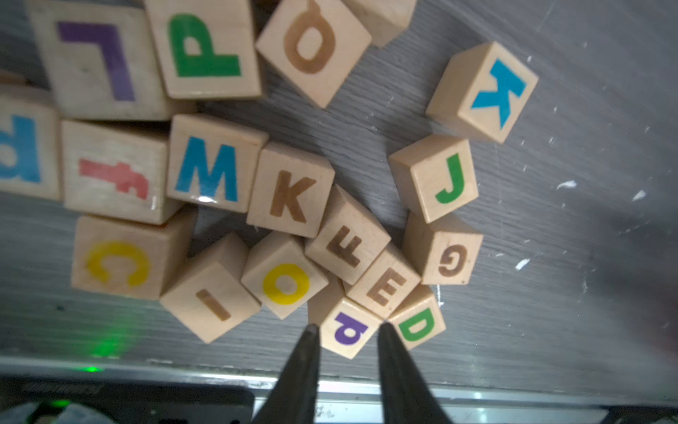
pixel of the purple block: 348,336
more distant of the spot at 176,215 / the spot at 130,126: The spot at 176,215
farther target (the spot at 527,310, the spot at 366,121): The spot at 527,310
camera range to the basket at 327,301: No basket visible
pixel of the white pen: No white pen visible
